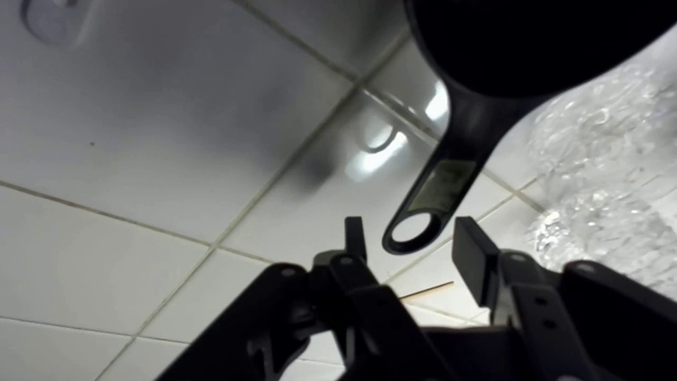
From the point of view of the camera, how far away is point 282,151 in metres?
0.158

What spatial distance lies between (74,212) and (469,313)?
277 mm

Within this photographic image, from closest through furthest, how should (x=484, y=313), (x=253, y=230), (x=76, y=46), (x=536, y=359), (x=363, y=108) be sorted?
1. (x=536, y=359)
2. (x=76, y=46)
3. (x=363, y=108)
4. (x=253, y=230)
5. (x=484, y=313)

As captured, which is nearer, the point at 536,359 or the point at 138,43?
the point at 536,359

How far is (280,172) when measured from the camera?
6.54 inches

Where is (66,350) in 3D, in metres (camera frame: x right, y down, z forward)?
(-0.182, 0.104, 0.257)

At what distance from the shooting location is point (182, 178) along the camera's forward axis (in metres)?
0.160

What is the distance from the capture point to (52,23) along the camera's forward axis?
10.9 cm

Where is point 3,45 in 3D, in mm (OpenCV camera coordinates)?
(-97, -42, 112)

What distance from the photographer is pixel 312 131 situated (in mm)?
152

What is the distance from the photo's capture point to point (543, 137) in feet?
0.569

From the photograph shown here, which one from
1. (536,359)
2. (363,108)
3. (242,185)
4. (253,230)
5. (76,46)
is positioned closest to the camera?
(536,359)

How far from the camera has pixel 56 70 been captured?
4.68 inches

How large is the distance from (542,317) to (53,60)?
0.500 feet

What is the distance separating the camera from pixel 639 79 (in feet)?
0.518

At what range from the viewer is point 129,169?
15.2 cm

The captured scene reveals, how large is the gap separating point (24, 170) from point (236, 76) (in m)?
0.090

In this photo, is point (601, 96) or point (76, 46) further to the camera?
point (601, 96)

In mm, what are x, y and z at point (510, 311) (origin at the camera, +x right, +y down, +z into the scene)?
(43, 30, 100)

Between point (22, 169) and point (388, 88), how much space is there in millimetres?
139

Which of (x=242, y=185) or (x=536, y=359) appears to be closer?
(x=536, y=359)

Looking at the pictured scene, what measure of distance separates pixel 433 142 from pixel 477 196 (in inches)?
1.99

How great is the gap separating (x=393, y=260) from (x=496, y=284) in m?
0.111
